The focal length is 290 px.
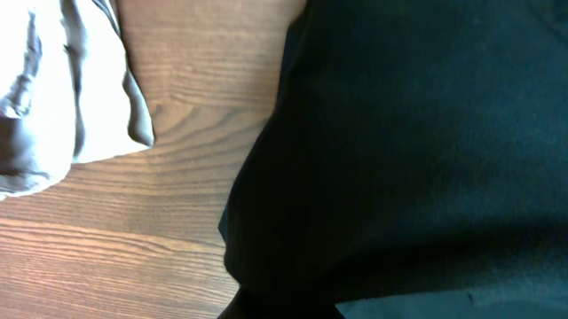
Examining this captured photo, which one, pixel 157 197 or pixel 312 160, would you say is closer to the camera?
pixel 312 160

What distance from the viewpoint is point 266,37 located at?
0.207 m

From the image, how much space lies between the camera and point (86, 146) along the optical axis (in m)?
0.223

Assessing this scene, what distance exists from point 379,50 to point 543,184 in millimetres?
157

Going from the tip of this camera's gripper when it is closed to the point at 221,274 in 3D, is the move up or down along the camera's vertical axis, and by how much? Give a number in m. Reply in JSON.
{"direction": "down", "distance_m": 0.074}

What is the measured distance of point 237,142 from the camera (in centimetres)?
23.2

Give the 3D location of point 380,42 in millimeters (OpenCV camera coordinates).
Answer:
(68, -85, 206)

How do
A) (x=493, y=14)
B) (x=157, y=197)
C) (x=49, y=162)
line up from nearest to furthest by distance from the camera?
(x=493, y=14) < (x=49, y=162) < (x=157, y=197)

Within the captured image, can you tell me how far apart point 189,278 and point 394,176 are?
0.689 ft

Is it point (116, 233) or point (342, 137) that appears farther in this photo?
point (116, 233)

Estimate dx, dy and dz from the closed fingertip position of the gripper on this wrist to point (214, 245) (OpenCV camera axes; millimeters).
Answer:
(-63, 44, 166)

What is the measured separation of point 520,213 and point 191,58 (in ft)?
0.904

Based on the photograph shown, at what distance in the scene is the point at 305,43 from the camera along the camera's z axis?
8.16 inches

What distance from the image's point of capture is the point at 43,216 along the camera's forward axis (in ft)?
0.903

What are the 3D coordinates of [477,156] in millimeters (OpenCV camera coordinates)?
(144, -3, 213)

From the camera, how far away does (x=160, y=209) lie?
0.258 metres

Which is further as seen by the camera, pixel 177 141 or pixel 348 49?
pixel 177 141

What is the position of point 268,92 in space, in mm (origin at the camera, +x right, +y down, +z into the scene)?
(-13, -51, 218)

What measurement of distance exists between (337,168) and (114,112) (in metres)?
0.169

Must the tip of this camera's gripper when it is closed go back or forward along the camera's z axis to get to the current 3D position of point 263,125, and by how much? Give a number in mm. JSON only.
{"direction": "forward", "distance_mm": 130}

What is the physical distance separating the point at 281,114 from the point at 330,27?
0.236 feet

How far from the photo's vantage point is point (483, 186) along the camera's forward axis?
21.5 centimetres

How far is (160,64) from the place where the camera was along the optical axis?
22.1 cm

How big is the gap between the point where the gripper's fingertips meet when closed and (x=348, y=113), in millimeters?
147

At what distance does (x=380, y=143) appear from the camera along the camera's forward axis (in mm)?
218

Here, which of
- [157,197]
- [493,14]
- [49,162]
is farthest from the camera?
[157,197]

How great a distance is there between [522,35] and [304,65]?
150mm
